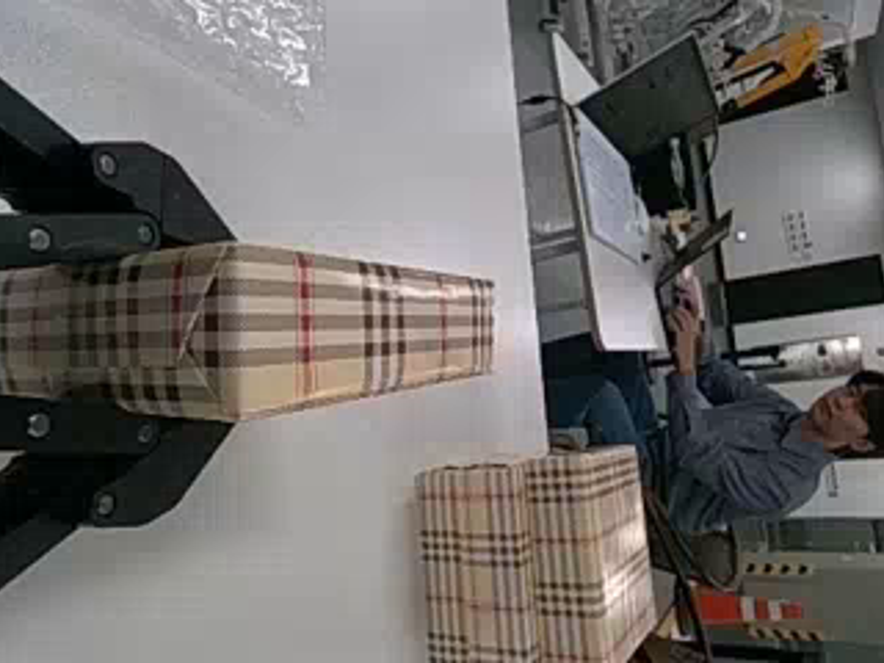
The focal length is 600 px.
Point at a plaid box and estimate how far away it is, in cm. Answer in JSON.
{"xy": [534, 531], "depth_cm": 28.3}
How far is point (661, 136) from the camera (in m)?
1.314
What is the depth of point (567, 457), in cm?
28.3
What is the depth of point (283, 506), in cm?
23.7
